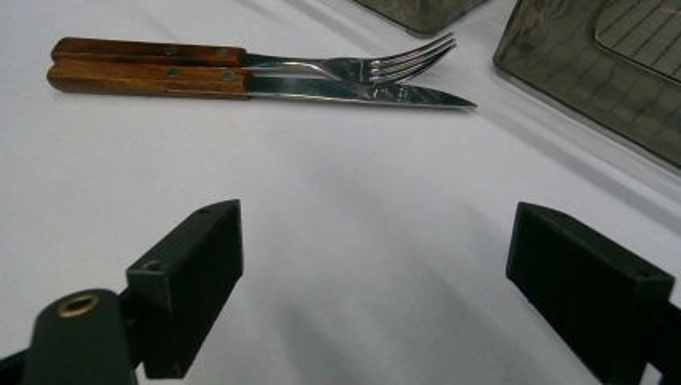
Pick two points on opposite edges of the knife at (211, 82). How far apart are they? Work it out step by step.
Physical span ≈ 19.2 cm
Opposite edges: (47, 74), (450, 94)
Span in pixels = sqrt((450 - 47)^2 + (94 - 74)^2) = 403 px
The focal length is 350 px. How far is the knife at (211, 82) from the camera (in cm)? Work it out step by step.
Distance = focal length * physical span / span in pixels = 350 * 19.2 / 403 = 16.7 cm
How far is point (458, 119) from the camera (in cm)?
16.1
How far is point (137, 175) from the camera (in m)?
0.144
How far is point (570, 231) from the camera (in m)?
0.076
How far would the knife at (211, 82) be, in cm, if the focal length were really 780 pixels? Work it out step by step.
Distance = focal length * physical span / span in pixels = 780 * 19.2 / 403 = 37.2 cm
